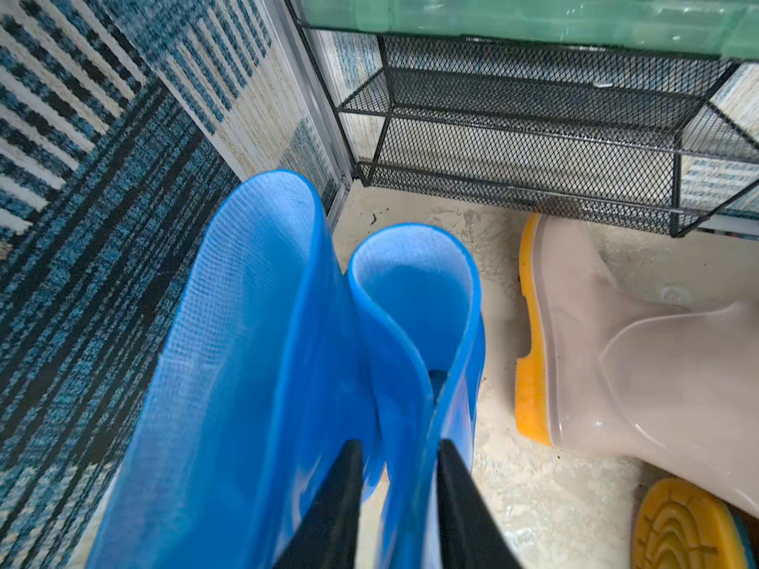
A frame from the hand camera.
### Could you tell me how far to the left or right the beige boot is from the fingers? Reply in plain English.
Best guess: 211 millimeters to the right.

### How far forward of the tool tip is the beige boot, along the tool axis? Reply in plain English.
The beige boot is 87 millimeters ahead.

